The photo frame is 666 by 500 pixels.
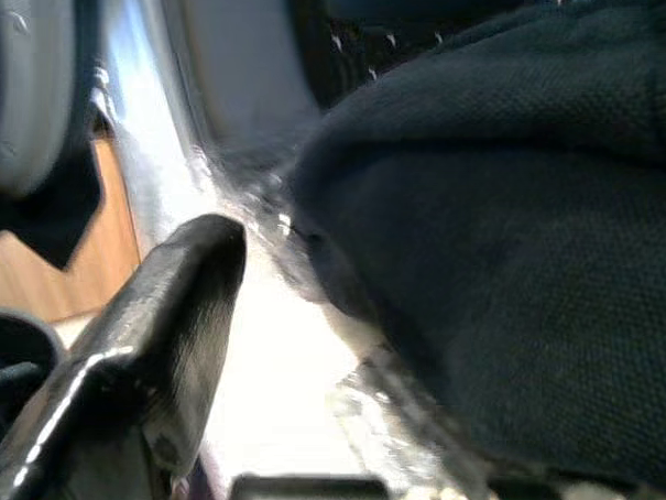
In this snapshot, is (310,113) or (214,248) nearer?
(214,248)

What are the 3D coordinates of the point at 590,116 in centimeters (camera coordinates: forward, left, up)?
(6.4, -3.7, 1.9)

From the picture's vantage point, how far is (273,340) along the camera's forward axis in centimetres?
15.4

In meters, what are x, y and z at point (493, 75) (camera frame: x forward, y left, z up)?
(0.074, -0.027, 0.029)

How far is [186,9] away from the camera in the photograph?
0.244 metres

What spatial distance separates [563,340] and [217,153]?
0.223m

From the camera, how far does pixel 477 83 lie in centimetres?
7.5

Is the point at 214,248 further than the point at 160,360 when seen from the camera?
Yes

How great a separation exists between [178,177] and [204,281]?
19.7 centimetres

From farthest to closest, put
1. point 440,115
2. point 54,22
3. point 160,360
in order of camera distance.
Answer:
point 54,22 > point 440,115 > point 160,360

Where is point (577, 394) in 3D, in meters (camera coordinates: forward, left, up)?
(0.065, -0.035, -0.021)

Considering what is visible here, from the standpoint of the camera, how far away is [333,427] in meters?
0.124

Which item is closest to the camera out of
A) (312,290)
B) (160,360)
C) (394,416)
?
(160,360)

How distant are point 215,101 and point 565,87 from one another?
8.99 inches

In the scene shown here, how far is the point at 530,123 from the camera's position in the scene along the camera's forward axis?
0.227 ft

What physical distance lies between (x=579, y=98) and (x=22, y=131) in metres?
0.326

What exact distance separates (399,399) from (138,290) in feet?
0.275

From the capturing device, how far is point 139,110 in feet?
0.903

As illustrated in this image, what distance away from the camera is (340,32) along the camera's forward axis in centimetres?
35.4

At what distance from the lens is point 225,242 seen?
0.086 meters

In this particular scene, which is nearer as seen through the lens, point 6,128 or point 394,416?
point 394,416

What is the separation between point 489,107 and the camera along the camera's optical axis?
7.2 centimetres

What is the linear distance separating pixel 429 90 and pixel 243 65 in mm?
220
